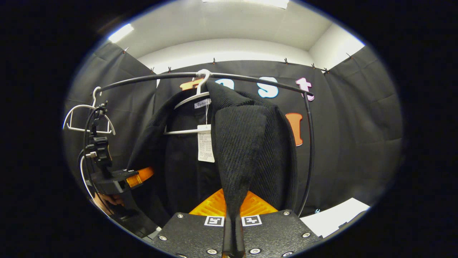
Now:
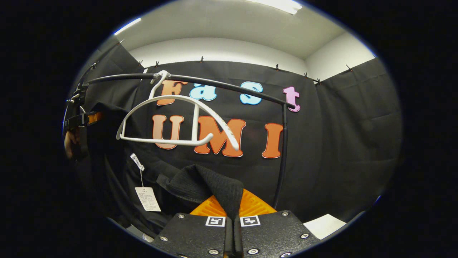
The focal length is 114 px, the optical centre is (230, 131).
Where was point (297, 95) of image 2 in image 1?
[309, 85]
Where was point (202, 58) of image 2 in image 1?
[214, 60]
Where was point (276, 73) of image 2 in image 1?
[286, 66]
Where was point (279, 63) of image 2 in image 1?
[286, 57]
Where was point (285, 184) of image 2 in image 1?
[310, 170]
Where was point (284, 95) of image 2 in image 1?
[298, 86]
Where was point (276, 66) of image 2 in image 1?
[285, 60]
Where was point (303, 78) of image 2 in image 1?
[311, 69]
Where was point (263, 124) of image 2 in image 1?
[284, 115]
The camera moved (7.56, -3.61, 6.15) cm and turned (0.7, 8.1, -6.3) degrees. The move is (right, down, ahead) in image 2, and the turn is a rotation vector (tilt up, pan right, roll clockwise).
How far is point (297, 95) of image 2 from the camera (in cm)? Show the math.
In image 1: (309, 85)
Lens distortion: too large to triangulate
Depth by eye ≈ 90.3 cm
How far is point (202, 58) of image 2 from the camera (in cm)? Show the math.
In image 1: (214, 60)
Lens distortion: too large to triangulate
Depth by eye ≈ 97.1 cm
